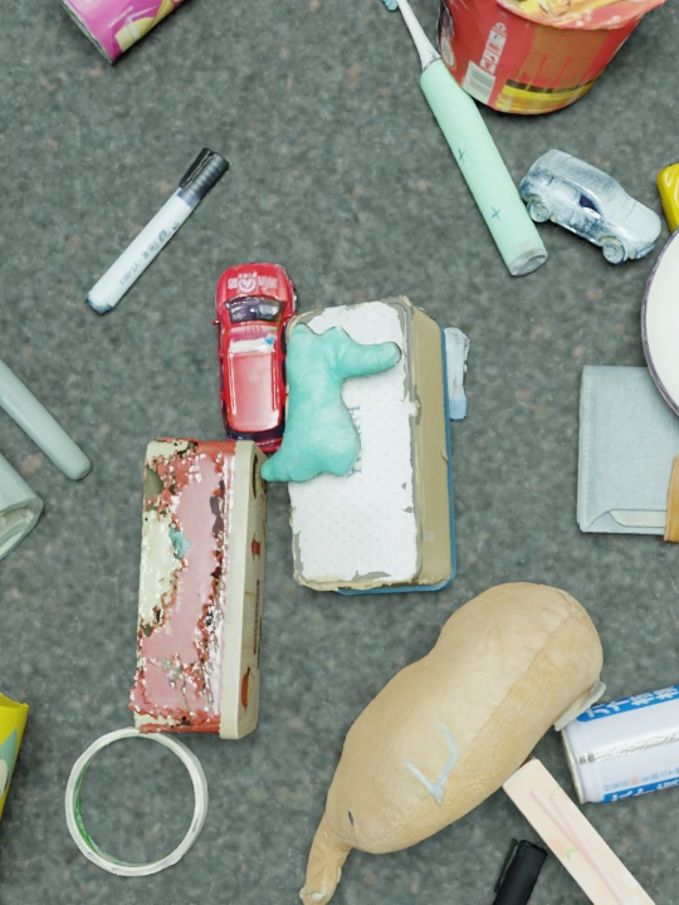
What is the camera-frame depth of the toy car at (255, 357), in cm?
71.5
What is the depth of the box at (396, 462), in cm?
68.0
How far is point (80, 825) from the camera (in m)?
0.689
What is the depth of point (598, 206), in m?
0.687
